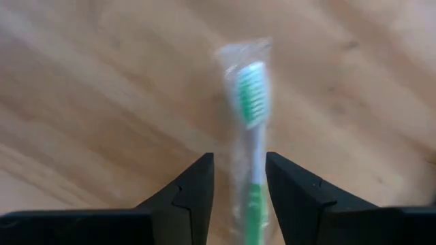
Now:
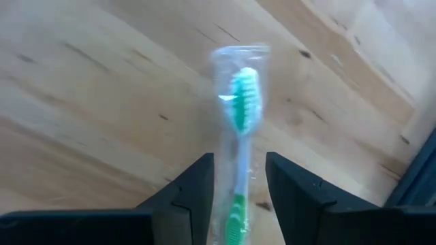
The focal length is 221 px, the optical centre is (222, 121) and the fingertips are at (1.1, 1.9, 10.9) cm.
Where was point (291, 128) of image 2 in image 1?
[334, 117]
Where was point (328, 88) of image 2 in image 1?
[373, 79]
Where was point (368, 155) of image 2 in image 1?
[413, 149]
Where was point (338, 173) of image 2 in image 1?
[379, 164]
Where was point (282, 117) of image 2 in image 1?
[325, 105]
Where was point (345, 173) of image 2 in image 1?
[386, 165]
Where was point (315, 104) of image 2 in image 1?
[358, 94]
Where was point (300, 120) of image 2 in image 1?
[343, 109]
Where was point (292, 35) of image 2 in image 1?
[340, 27]
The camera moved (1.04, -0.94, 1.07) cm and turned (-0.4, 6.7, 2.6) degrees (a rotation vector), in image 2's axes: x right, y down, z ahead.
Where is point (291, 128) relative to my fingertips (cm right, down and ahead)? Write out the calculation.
Same point in image 1: (334, 117)
Lens distortion: small
Without the rotation = (334, 117) rotated by (0.4, -6.7, -2.6) degrees = (303, 111)
Shift in y = 111 - 128 = -17 px
Pixels from centre = 111 - 121 = -10 px
Depth = (focal length * move down - pixels from centre * move ahead) / shift = (221 * (-0.94) - (-10) * 1.07) / (-17) = (-207.74 - (-10.7)) / (-17) = -197.04 / (-17) = 11.6 cm
Right of the camera = (x - centre x) * depth / focal length = (291 - 222) * 11.6 / 221 = 3.6 cm
Down from the camera = (y - centre y) * depth / focal length = (128 - 121) * 11.6 / 221 = 0.4 cm
Offset = (right, down, depth) - fingertips = (3.6, 0.4, 11.6) - (1.1, 1.9, 10.9) = (2.5, -1.5, 0.7) cm
Between the fingers? maybe
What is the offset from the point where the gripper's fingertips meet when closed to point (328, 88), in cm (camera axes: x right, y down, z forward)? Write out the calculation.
Same point in image 1: (373, 79)
Lens distortion: small
Without the rotation = (373, 79) rotated by (0.4, -6.7, -2.6) degrees = (336, 74)
Shift in y = 74 - 88 = -14 px
Pixels from centre = 74 - 121 = -47 px
Depth = (focal length * move down - pixels from centre * move ahead) / shift = (221 * (-0.94) - (-47) * 1.07) / (-14) = (-207.74 - (-50.29)) / (-14) = -157.45 / (-14) = 11.2 cm
Right of the camera = (x - centre x) * depth / focal length = (328 - 222) * 11.2 / 221 = 5.4 cm
Down from the camera = (y - centre y) * depth / focal length = (88 - 121) * 11.2 / 221 = -1.7 cm
Offset = (right, down, depth) - fingertips = (5.4, -1.7, 11.2) - (1.1, 1.9, 10.9) = (4.3, -3.6, 0.3) cm
Between the fingers? no
